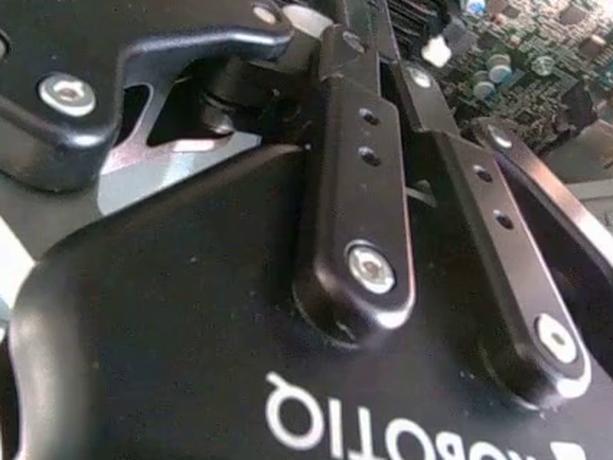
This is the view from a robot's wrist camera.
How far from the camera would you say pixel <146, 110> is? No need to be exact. ~9 cm
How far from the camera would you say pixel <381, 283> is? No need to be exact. ~6 cm
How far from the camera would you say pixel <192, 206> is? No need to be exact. ~7 cm
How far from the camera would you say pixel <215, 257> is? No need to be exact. ~6 cm
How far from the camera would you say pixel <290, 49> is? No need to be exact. ~11 cm
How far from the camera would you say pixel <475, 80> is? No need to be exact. ~22 cm
